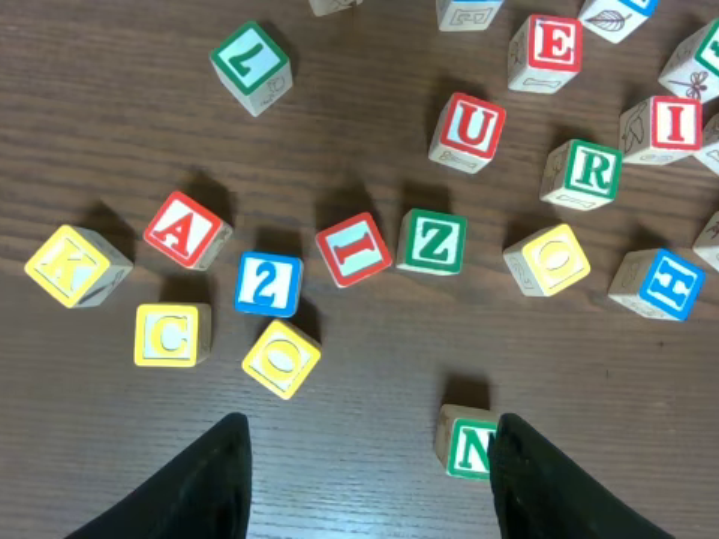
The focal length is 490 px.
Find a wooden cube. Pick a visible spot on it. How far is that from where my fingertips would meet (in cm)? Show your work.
Where the fingertips would meet: pixel (362, 442), depth ≈ 9.5 cm
Wooden cube: pixel (545, 53), depth ≈ 26.0 cm
Forward = object depth − fingertip depth = 26.0 − 9.5 = 16.5 cm
Right of the fingertips ≈ 9.7 cm
Down from the fingertips ≈ -15.0 cm
Distance = √(forward² + right² + down²) = √(16.5² + 9.7² + (-15.0)²) = 24.3 cm
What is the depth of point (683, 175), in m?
0.296
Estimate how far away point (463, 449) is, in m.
0.247
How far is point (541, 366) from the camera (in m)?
0.284
